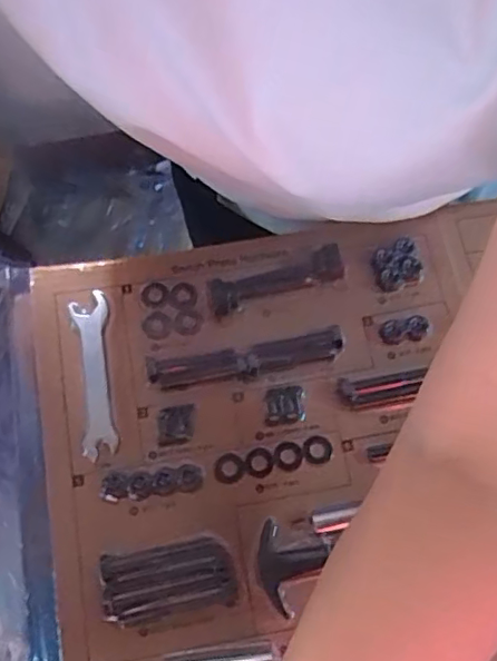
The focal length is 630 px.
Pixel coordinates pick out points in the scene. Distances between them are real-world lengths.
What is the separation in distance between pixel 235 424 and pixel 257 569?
9.7 centimetres

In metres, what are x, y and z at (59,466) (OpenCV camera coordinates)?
(-0.125, 0.091, 0.417)

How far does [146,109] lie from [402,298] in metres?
0.236

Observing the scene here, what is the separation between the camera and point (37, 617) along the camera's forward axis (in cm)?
38.2

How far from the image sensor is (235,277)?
1.559ft

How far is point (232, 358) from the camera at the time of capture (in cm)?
43.7

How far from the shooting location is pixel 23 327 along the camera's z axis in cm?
45.3

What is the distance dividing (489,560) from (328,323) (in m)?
0.238

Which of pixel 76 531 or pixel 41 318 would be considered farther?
pixel 41 318

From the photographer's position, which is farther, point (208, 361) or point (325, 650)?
point (208, 361)

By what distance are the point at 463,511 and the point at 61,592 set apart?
0.856 ft

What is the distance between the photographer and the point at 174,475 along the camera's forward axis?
16.14 inches

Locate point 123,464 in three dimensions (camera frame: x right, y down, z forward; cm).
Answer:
(-8.4, 9.1, 42.3)

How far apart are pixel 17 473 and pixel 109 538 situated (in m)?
0.075

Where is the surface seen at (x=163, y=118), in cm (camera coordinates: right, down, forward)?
(-4.3, -10.8, 33.0)

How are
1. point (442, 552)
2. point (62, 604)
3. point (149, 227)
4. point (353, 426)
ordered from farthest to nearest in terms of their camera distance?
point (149, 227) > point (353, 426) > point (62, 604) > point (442, 552)

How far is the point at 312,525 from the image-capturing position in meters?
0.404

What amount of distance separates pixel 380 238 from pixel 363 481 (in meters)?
0.187

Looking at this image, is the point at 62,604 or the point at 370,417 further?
the point at 370,417

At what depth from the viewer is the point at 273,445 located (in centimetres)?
42.9

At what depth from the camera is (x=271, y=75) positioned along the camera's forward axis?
0.284 m

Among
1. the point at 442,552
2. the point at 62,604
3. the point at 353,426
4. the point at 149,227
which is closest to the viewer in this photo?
the point at 442,552

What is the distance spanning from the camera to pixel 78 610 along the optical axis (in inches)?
15.15
